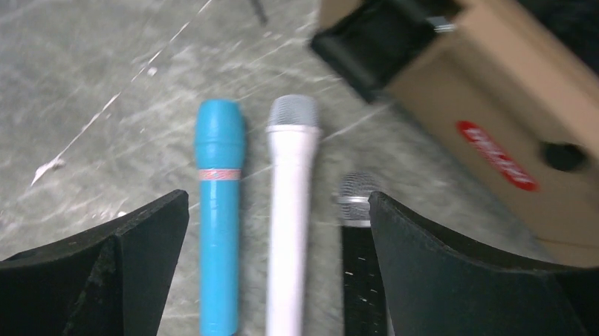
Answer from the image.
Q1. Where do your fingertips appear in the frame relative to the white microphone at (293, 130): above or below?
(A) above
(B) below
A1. B

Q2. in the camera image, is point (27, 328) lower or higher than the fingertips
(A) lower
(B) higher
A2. A

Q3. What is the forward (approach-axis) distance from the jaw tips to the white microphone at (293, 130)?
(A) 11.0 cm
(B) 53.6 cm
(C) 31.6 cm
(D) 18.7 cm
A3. A

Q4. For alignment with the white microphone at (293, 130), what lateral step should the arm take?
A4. 0.9 cm to the right

